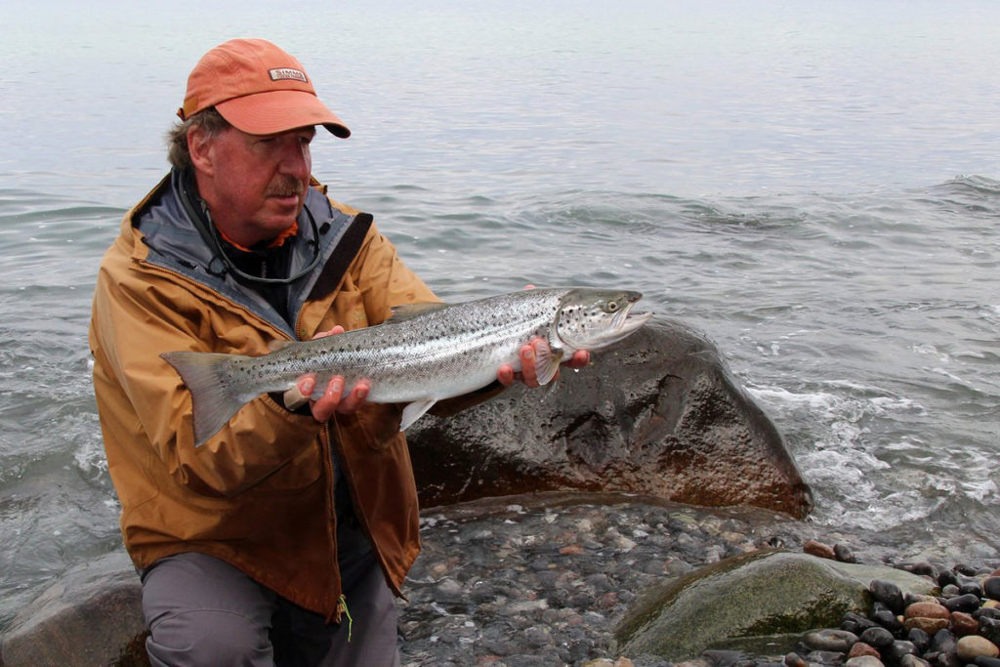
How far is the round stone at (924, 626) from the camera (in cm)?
516.0
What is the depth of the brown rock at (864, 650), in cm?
494.1
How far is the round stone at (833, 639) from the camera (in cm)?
506.6
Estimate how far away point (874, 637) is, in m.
4.996
